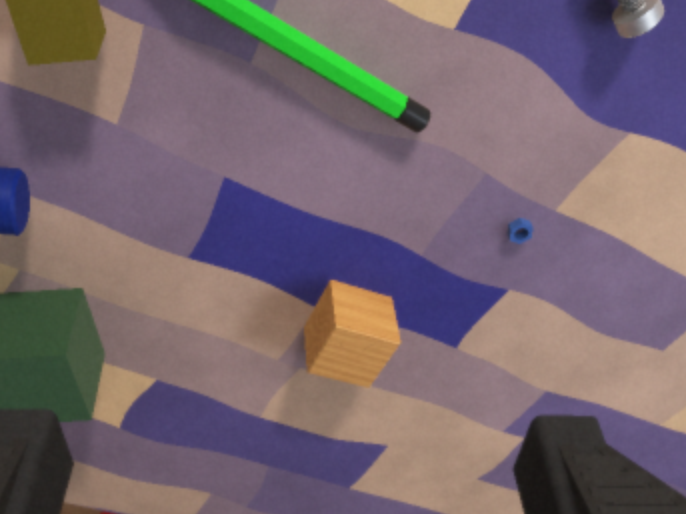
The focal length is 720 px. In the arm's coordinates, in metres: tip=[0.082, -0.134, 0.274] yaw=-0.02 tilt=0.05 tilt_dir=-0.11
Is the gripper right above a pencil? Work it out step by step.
Pencil: pixel (289, 41)
Where the gripper would land: (273, 2)
Offset right in the picture ≈ 0.005 m
Offset up in the picture ≈ -0.009 m
Picture right, in the arm's axes = (cos(yaw), sin(yaw)) = (cos(-0.02), sin(-0.02)) = (1.000, -0.020)
Picture up, in the arm's axes = (-sin(yaw), cos(yaw)) = (0.020, 1.000)
Move = offset right · picture right + offset up · picture up = 0.005 · (1.000, -0.020) + (-0.009) · (0.020, 1.000) = (0.005, -0.009) m
Target = tip + move = (0.082, -0.134) + (0.005, -0.009) = (0.087, -0.143) m
Length of the move = √(0.005² + (-0.009)²) = 0.010 m
Lined up (within 0.02 m)? 0.010 < 0.02, so yes
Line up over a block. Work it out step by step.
Block: pixel (57, 13)
Where the gripper would land: (273, 2)
Offset right in the picture ≈ -0.068 m
Offset up in the picture ≈ 0.006 m
Picture right, in the arm's axes = (cos(yaw), sin(yaw)) = (cos(-0.02), sin(-0.02)) = (1.000, -0.020)
Picture up, in the arm's axes = (-sin(yaw), cos(yaw)) = (0.020, 1.000)
Move = offset right · picture right + offset up · picture up = -0.068 · (1.000, -0.020) + 0.006 · (0.020, 1.000) = (-0.068, 0.007) m
Target = tip + move = (0.082, -0.134) + (-0.068, 0.007) = (0.014, -0.127) m
Length of the move = √((-0.068)² + 0.007²) = 0.068 m
Already lined up (within 0.02 m)? 0.068 ≥ 0.02, so no
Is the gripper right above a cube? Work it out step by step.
Cube: pixel (351, 335)
Where the gripper would land: (273, 2)
Offset right in the picture ≈ 0.034 m
Offset up in the picture ≈ -0.127 m
Picture right, in the arm's axes = (cos(yaw), sin(yaw)) = (cos(-0.02), sin(-0.02)) = (1.000, -0.020)
Picture up, in the arm's axes = (-sin(yaw), cos(yaw)) = (0.020, 1.000)
Move = offset right · picture right + offset up · picture up = 0.034 · (1.000, -0.020) + (-0.127) · (0.020, 1.000) = (0.031, -0.128) m
Target = tip + move = (0.082, -0.134) + (0.031, -0.128) = (0.113, -0.262) m
Length of the move = √(0.031² + (-0.128)²) = 0.132 m
Lined up (within 0.02 m)? 0.132 ≥ 0.02, so no
